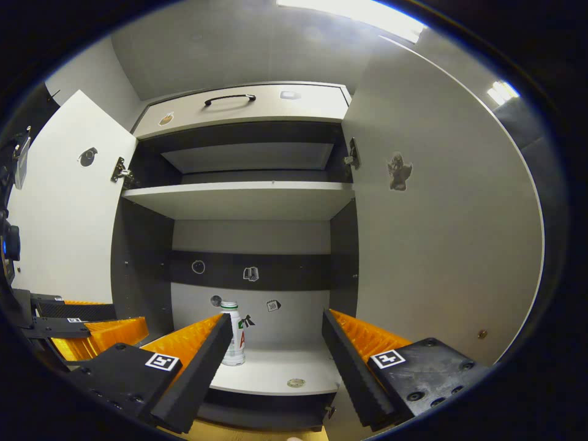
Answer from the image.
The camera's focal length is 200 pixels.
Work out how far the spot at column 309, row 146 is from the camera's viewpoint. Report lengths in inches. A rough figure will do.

About 18 in

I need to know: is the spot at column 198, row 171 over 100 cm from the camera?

No

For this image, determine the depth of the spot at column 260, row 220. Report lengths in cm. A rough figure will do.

About 56 cm

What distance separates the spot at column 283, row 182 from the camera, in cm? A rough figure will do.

About 33 cm

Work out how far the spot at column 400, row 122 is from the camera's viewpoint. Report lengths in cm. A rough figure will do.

About 16 cm

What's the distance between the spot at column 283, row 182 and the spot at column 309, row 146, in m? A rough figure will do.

About 0.19 m

